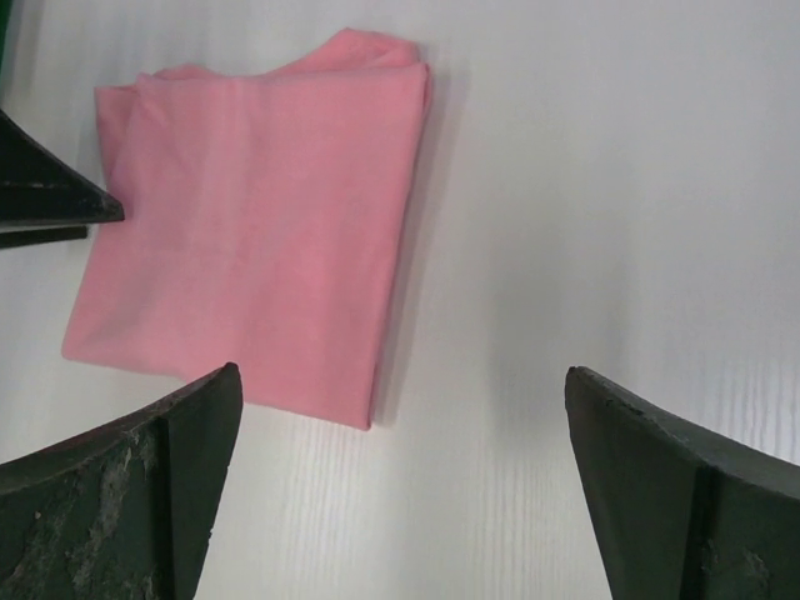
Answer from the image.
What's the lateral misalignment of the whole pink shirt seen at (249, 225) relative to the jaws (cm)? left: 10.4 cm
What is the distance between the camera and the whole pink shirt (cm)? 35.1 cm
